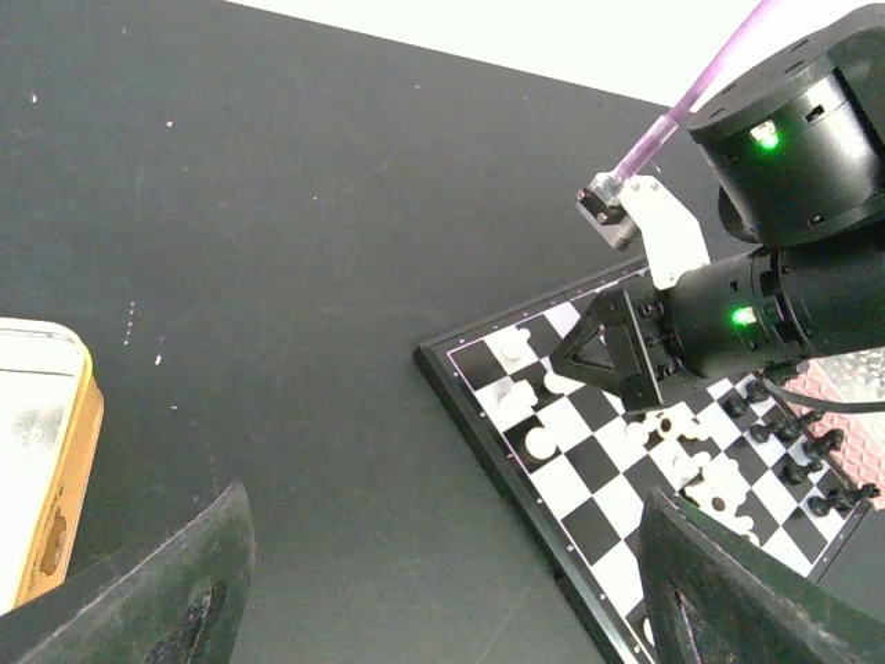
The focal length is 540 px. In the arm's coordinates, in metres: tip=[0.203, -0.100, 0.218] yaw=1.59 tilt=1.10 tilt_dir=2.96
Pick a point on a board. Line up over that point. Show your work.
Board: pixel (578, 498)
Spot straight below the gripper: (290, 643)
Offset right in the picture ≈ 0.161 m
Offset up in the picture ≈ 0.086 m
Picture right, in the arm's axes = (cos(yaw), sin(yaw)) = (cos(1.59), sin(1.59)) = (-0.019, 1.000)
Picture up, in the arm's axes = (-sin(yaw), cos(yaw)) = (-1.000, -0.019)
Move = offset right × picture right + offset up × picture up = 0.161 × (-0.019, 1.000) + 0.086 × (-1.000, -0.019) = (-0.089, 0.159) m
New position = tip + move = (0.203, -0.100) + (-0.089, 0.159) = (0.114, 0.059) m
Length of the move = √((-0.089)² + 0.159²) = 0.182 m
Lined up to begin with (within 0.02 m)? 0.182 ≥ 0.02, so no
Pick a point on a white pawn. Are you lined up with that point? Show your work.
White pawn: pixel (539, 439)
Spot straight below the gripper: (290, 643)
Offset right in the picture ≈ 0.134 m
Offset up in the picture ≈ 0.119 m
Picture right, in the arm's axes = (cos(yaw), sin(yaw)) = (cos(1.59), sin(1.59)) = (-0.019, 1.000)
Picture up, in the arm's axes = (-sin(yaw), cos(yaw)) = (-1.000, -0.019)
Move = offset right × picture right + offset up × picture up = 0.134 × (-0.019, 1.000) + 0.119 × (-1.000, -0.019) = (-0.122, 0.132) m
New position = tip + move = (0.203, -0.100) + (-0.122, 0.132) = (0.081, 0.032) m
Length of the move = √((-0.122)² + 0.132²) = 0.180 m
Lined up (within 0.02 m)? 0.180 ≥ 0.02, so no
